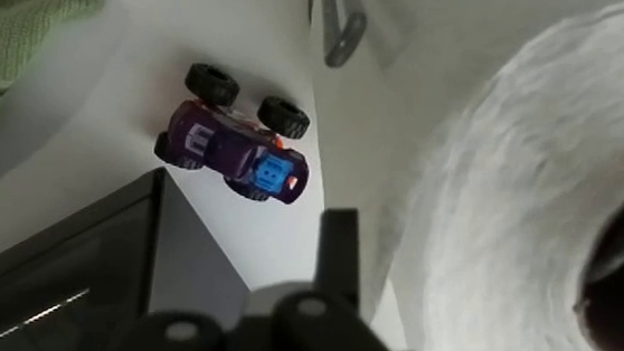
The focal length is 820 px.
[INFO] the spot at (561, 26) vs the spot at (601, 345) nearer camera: The spot at (561, 26).
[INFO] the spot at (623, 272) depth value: 17 cm.
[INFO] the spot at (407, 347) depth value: 17 cm.
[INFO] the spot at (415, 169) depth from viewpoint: 16 cm.
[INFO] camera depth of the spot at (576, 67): 15 cm.
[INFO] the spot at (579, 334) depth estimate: 17 cm.
